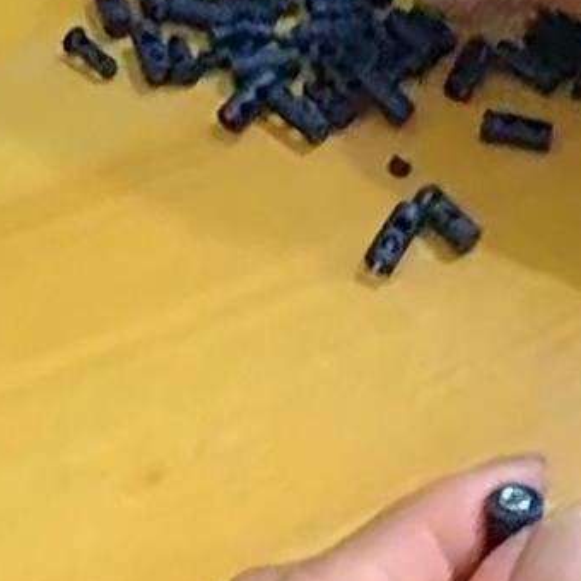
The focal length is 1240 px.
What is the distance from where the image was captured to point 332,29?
1.106 ft

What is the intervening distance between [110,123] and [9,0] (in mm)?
54

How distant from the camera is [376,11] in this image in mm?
342

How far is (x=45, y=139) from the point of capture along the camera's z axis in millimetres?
323

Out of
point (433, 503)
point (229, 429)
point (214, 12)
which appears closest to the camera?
point (433, 503)

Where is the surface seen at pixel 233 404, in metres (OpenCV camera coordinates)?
(-0.013, 0.026, 0.281)

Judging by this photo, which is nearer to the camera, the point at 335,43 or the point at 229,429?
the point at 229,429

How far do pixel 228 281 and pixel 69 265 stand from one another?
0.125 ft

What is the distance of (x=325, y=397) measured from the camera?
0.283 metres

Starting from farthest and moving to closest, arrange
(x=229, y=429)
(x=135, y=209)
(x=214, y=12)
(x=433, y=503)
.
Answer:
(x=214, y=12) → (x=135, y=209) → (x=229, y=429) → (x=433, y=503)

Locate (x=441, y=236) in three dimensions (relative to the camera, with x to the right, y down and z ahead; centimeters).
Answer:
(3.7, -1.3, 30.1)

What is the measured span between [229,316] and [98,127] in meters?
0.068

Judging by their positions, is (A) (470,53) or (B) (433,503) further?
(A) (470,53)

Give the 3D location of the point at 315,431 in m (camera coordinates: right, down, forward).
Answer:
(0.006, 0.032, 0.278)

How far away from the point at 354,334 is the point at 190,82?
0.088 metres

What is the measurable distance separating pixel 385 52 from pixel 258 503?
13.3cm

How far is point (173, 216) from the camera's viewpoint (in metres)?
0.310

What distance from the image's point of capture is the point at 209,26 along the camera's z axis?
13.34 inches

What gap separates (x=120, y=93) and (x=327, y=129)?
0.184 ft

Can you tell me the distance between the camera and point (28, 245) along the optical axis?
30.5 cm

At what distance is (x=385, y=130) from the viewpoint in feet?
1.053

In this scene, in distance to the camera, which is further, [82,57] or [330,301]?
[82,57]

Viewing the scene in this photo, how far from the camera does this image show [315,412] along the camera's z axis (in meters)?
0.281
